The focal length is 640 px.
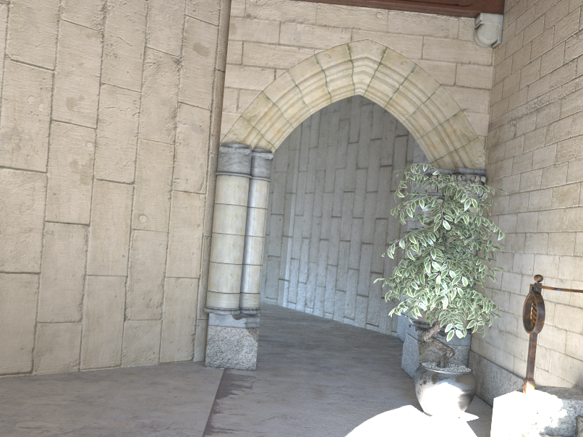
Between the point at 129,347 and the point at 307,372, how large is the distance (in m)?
1.41

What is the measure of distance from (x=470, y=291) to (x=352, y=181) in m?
5.04

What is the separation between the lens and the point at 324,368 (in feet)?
17.5

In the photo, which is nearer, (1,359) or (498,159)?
(1,359)

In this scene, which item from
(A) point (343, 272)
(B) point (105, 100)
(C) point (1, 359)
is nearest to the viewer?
(C) point (1, 359)

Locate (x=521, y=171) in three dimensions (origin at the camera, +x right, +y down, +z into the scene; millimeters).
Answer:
(1570, -322, 4426)

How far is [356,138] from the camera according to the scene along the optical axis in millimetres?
8742

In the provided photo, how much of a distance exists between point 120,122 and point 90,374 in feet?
5.89

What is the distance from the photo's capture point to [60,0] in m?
4.30

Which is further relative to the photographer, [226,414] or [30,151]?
[30,151]

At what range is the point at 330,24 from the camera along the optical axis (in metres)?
5.16

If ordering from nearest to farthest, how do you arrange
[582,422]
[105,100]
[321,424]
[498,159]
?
[582,422], [321,424], [105,100], [498,159]

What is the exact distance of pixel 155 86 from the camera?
4824mm

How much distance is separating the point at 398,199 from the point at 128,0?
4284 millimetres

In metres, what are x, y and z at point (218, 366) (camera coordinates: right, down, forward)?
(-0.58, 1.16, 4.97)

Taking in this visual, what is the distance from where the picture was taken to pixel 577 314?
3457 mm

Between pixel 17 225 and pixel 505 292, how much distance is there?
3.32 m

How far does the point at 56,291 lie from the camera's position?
14.2 ft

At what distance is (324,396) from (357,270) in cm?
418

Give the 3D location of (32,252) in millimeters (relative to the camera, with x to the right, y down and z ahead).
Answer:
(-1711, 227, 4207)

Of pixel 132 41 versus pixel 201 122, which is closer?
pixel 132 41

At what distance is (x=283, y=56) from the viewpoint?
5.13 meters

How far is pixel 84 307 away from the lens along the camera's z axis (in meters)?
4.47
